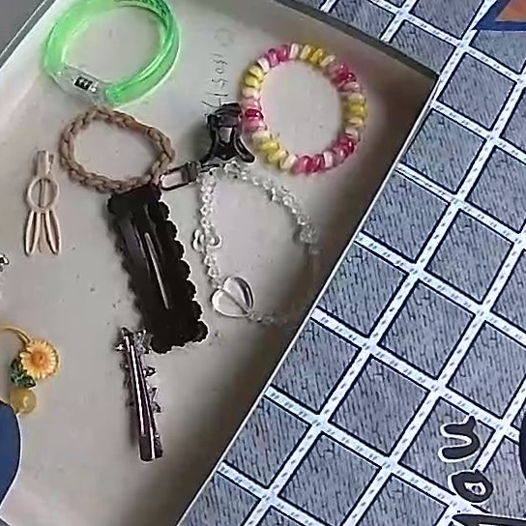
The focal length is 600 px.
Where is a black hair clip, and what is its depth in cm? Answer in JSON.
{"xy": [157, 266], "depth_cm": 28.3}
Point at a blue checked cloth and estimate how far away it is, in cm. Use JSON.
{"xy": [516, 266], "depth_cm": 28.3}
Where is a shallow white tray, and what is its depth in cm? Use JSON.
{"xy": [87, 506], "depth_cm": 26.1}
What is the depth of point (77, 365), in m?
0.28
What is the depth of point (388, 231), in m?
0.29
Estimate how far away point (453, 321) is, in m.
0.28
